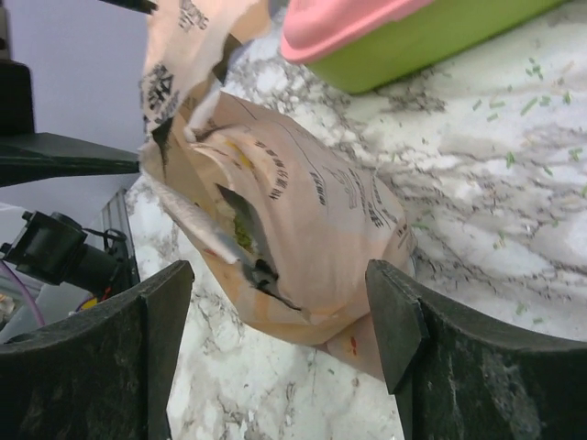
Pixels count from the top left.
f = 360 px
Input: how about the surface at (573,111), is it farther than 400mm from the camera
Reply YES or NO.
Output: NO
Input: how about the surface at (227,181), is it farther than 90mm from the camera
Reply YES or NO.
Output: YES
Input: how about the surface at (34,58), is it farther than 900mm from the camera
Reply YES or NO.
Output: NO
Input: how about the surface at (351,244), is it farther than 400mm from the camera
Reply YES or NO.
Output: NO
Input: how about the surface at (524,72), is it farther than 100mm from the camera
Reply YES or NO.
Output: YES
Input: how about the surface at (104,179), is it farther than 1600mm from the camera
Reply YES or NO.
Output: NO
